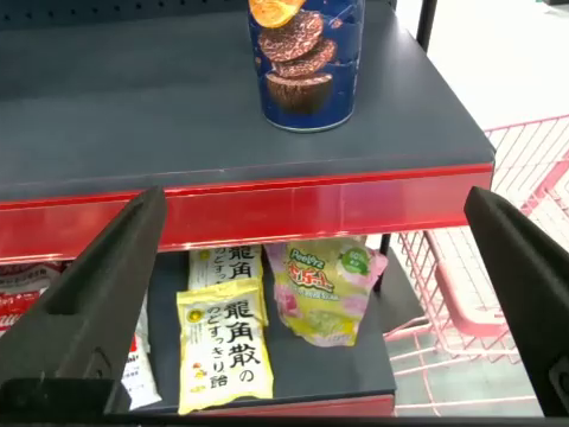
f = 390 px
is the camera less than 30cm away from the blue can at (302, 59)
Answer yes or no. Answer: yes
Which one is closer up, pixel (115, 71) or pixel (256, 319)? Answer: pixel (115, 71)
If I'm looking through this camera, how far away is pixel (18, 46)? Roughly is fine. Answer: approximately 39cm
depth of pixel (87, 325)
Roughly is fine. Answer: approximately 7cm
What's the extra depth of pixel (42, 50) beyond pixel (338, 142)? Roughly is fine. Answer: approximately 13cm
I need the actual distance from pixel (87, 325) to the blue can at (302, 59), not the on-screen one. Roughly is fine. Answer: approximately 19cm
